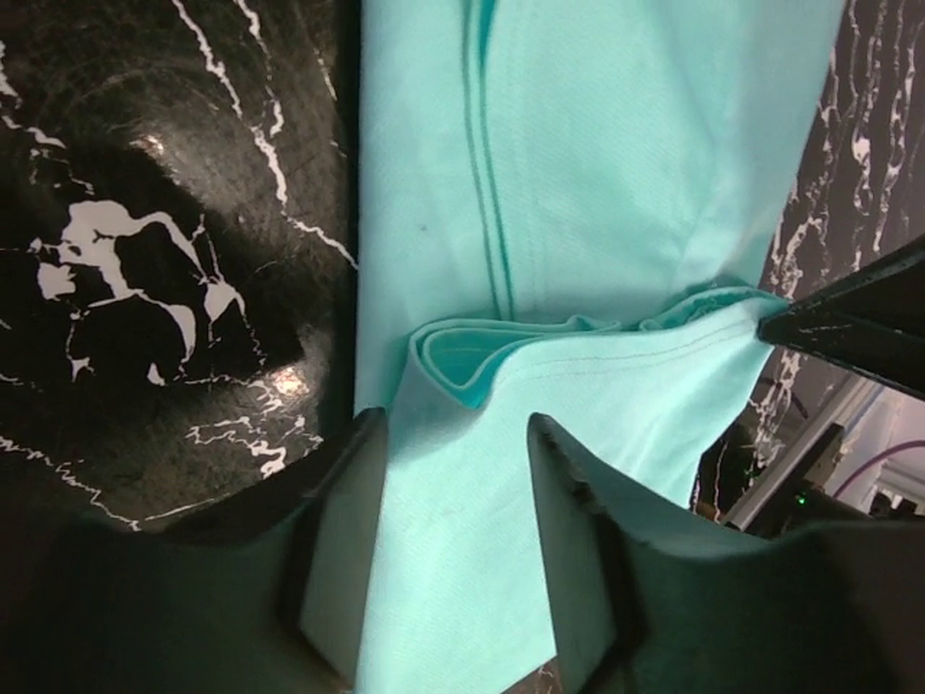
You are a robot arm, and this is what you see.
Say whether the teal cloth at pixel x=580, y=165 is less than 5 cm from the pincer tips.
No.
